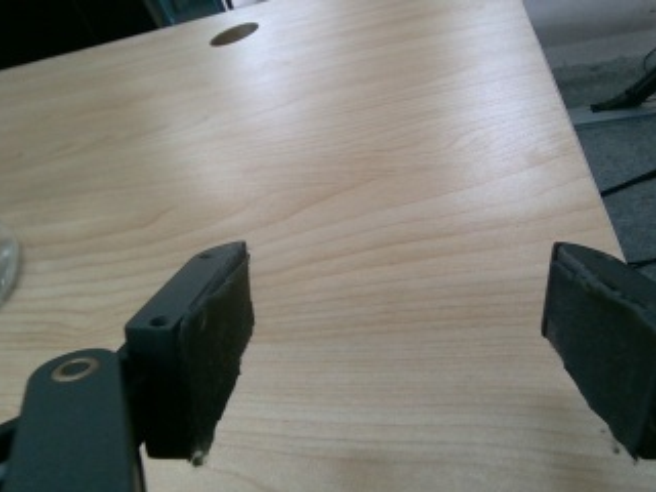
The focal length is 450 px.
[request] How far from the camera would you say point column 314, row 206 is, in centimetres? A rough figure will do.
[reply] I'd say 21 cm.
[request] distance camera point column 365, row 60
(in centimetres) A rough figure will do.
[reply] The depth is 30 cm.
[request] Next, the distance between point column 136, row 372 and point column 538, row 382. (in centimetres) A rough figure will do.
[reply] About 10 cm apart.
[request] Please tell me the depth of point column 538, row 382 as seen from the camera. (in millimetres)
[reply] Roughly 120 mm.
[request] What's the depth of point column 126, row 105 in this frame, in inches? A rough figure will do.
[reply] Estimated at 15 in.
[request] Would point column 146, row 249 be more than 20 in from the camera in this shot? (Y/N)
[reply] N
